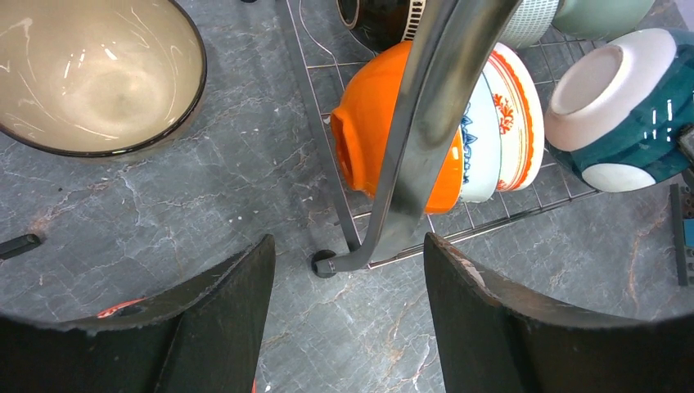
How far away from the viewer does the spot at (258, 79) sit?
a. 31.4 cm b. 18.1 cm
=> a.
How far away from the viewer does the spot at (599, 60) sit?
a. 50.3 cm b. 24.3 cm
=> b.
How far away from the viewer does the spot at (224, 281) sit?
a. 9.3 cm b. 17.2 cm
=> a.
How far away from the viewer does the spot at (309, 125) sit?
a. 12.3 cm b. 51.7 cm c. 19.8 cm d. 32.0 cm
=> d.
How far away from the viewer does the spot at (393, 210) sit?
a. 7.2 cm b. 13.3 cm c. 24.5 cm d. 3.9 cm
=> b.
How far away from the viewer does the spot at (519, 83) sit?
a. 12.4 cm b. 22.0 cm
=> b.
